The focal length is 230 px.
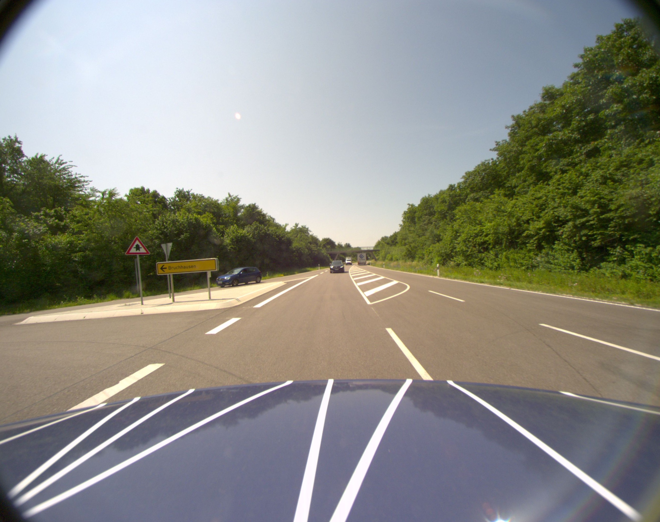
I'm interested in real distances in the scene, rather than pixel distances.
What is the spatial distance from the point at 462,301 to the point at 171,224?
2465cm

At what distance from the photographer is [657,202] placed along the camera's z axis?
951cm

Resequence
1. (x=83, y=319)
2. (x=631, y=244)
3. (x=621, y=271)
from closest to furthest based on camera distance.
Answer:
(x=83, y=319) < (x=621, y=271) < (x=631, y=244)

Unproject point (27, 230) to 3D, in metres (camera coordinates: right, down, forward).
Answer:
(-20.14, -2.22, 15.37)

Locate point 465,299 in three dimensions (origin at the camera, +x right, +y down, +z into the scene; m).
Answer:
(5.39, 1.42, 9.27)

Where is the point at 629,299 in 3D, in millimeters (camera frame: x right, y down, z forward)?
(11235, 1334, 8739)

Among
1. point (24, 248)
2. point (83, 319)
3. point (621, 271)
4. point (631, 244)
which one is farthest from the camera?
point (24, 248)

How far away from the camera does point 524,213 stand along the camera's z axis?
17296mm

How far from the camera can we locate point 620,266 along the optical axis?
448 inches

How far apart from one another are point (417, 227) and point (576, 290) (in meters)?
44.0

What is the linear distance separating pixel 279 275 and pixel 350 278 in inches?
468

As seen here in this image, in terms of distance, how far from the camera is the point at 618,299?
8892 millimetres

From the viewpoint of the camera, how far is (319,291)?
508 inches

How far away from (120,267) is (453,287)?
24.3m

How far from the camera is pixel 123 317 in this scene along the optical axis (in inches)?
325

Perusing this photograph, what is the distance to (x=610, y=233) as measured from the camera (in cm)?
1138

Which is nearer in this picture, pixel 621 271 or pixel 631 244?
pixel 621 271

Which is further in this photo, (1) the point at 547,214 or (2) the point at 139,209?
(2) the point at 139,209

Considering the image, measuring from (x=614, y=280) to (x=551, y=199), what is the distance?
870 cm

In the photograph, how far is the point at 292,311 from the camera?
790cm

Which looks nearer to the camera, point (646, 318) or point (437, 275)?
point (646, 318)

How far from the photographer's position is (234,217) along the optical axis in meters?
41.0

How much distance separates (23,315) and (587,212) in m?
30.9
